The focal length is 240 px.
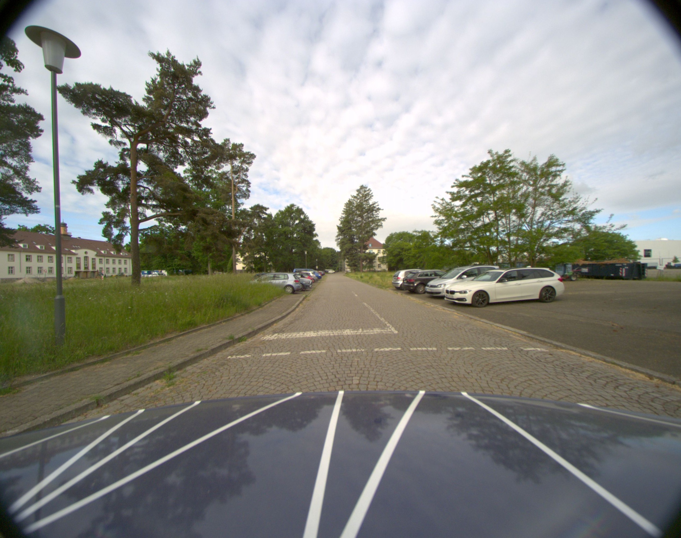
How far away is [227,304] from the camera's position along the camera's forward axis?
812 cm

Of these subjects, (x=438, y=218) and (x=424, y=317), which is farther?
(x=438, y=218)

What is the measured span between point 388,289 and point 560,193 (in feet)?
45.0

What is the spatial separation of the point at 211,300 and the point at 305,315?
10.8 feet

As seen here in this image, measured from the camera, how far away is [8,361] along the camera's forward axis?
11.6 feet

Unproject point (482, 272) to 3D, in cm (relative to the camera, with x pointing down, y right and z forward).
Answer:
(4, 783, 1330)

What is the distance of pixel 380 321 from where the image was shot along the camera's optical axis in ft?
25.0

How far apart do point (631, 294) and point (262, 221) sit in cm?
6320

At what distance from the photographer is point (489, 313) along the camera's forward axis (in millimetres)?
8618

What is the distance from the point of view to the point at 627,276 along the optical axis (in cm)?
2187

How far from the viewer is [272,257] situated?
78.1 metres

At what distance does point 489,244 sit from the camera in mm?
16610

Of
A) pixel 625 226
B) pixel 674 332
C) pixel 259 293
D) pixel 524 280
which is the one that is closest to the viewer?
pixel 674 332

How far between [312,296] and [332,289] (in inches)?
179

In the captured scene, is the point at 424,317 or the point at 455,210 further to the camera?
the point at 455,210

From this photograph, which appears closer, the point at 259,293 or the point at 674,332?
the point at 674,332

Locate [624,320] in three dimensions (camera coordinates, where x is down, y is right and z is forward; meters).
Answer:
(1.37, 8.02, 6.77)

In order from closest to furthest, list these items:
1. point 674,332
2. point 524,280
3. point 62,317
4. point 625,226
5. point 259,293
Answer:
point 62,317
point 674,332
point 524,280
point 259,293
point 625,226

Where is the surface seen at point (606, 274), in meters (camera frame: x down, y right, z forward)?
(0.31, 25.38, 22.93)

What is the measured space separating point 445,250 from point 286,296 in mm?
13095

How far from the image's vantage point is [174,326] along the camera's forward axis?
6005 millimetres

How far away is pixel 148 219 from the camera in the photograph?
51.5ft

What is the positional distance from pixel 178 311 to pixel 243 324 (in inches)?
69.7
